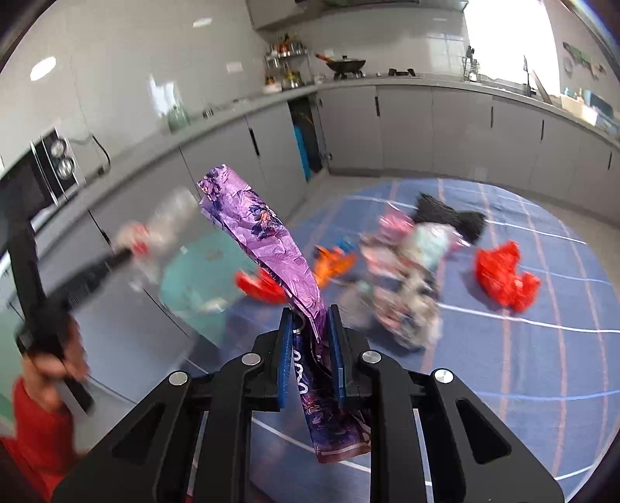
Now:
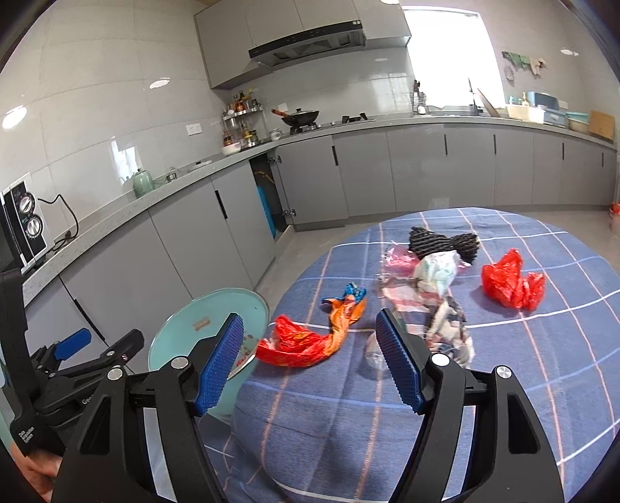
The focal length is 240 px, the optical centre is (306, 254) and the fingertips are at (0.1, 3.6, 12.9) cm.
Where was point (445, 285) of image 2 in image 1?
[430, 258]
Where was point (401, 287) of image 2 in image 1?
[383, 251]
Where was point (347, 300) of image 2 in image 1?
[335, 252]
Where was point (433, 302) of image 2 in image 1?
[410, 272]
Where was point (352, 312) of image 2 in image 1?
[337, 265]
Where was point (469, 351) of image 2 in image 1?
[433, 332]
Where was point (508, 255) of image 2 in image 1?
[504, 245]
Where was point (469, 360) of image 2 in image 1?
[433, 341]
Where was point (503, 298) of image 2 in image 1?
[489, 289]
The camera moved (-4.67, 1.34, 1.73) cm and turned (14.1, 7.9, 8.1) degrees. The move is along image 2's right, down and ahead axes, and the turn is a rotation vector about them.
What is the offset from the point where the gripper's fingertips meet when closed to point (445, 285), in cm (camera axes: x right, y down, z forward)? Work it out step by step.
In image 1: (430, 258)
Lens distortion: too large to triangulate
Estimated depth ≈ 23.3 cm
Right of the camera ≈ 15.4 cm
Down from the camera ≈ 3.5 cm
From the fingertips = (right, down, depth) − fingertips = (15.4, 3.5, 23.3) − (0.1, 3.6, 12.9) = (15.3, -0.1, 10.4) cm
Would closing now pinch that exact spot? no
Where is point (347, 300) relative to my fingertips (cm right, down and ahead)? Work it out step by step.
In image 1: (335, 252)
Lens distortion: small
With the camera's turn undone = (335, 252) rotated by (-14.1, -7.9, -8.1) degrees = (306, 310)
Shift in x = 306 − 347 = -41 px
Pixels from centre = 306 − 306 = 0 px
Depth = (focal length × move right − pixels from centre × move ahead) / shift = (240 × (-4.67) − 0 × 1.73) / (-41) = (-1120.8 − 0) / (-41) = -1120.8 / (-41) = 27.3 cm
Right of the camera ≈ 4.7 cm
Down from the camera ≈ 5.4 cm
From the fingertips = (right, down, depth) − fingertips = (4.7, 5.4, 27.3) − (0.1, 3.6, 12.9) = (4.6, 1.8, 14.4) cm
Would closing now pinch that exact spot? no
